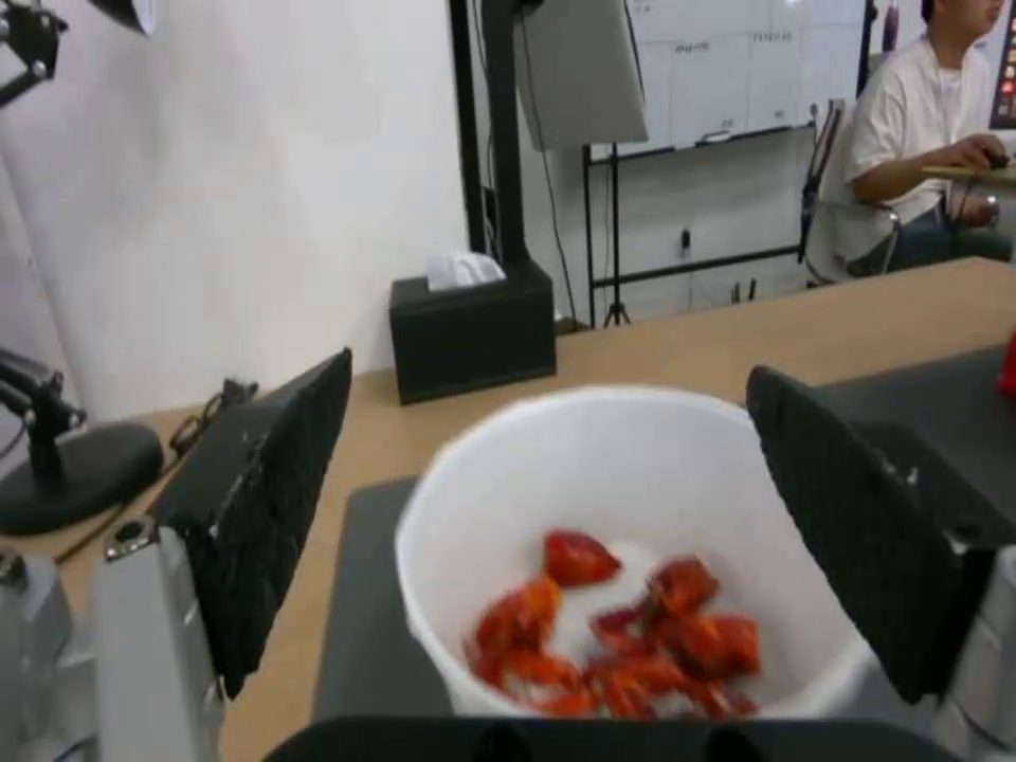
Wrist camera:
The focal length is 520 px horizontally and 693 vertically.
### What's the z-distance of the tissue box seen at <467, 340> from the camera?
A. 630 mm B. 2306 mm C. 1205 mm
A.

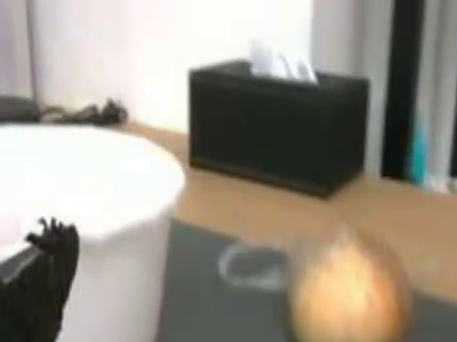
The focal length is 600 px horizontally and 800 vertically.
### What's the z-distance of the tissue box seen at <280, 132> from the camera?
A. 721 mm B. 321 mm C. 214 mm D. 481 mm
A.

